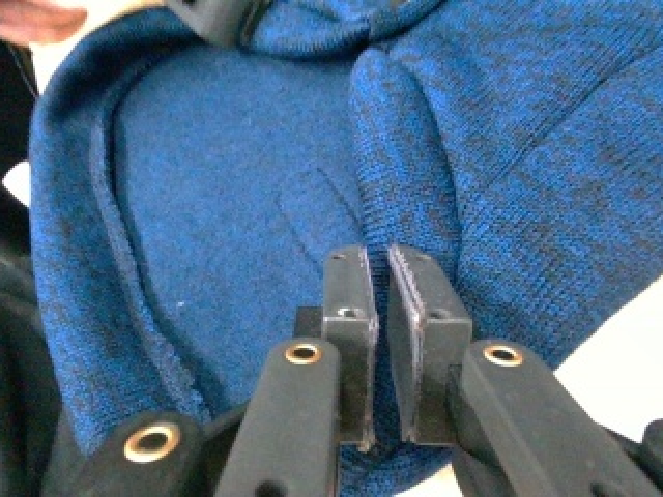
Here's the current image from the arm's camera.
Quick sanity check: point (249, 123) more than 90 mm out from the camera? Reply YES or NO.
YES
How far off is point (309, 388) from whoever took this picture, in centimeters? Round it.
In camera coordinates, point (309, 388) has a depth of 6 cm.
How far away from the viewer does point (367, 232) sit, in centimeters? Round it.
From where the picture was taken, point (367, 232) is about 11 cm away.
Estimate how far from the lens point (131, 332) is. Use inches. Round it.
Point (131, 332) sits 5 in from the camera.
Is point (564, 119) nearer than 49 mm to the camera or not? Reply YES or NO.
NO
